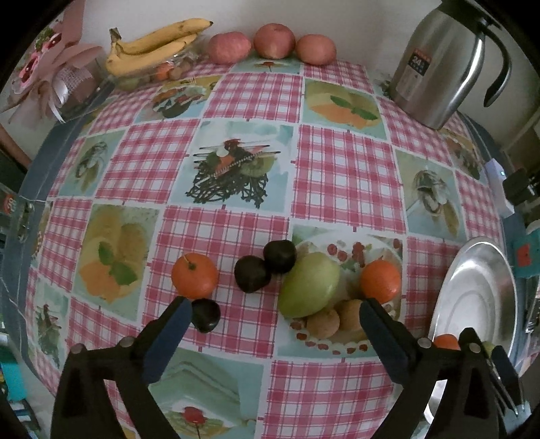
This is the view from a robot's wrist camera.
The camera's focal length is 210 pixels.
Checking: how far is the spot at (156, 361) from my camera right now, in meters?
0.062m
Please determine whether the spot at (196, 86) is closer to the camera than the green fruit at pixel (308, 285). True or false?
false
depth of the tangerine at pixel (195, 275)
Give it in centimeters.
14.1cm
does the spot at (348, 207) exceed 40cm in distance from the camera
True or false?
false
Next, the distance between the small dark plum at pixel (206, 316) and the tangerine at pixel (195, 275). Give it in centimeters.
3.1cm
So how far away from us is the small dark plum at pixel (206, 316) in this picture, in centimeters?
14.0cm
